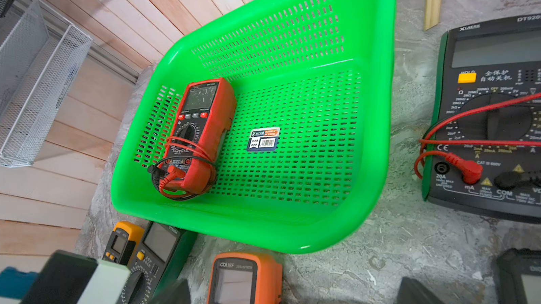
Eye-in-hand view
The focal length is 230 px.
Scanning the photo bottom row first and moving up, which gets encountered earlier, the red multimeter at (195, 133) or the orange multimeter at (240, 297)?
the orange multimeter
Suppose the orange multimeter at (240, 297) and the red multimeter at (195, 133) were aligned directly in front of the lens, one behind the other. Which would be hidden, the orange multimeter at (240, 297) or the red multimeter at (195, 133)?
the red multimeter
